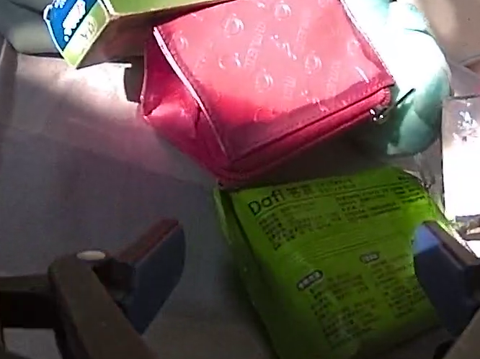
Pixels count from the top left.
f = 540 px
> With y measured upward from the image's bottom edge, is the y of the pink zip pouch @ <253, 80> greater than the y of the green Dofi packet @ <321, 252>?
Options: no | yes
yes
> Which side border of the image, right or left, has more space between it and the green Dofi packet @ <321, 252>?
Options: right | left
left
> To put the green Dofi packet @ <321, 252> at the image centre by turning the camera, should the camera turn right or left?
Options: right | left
right
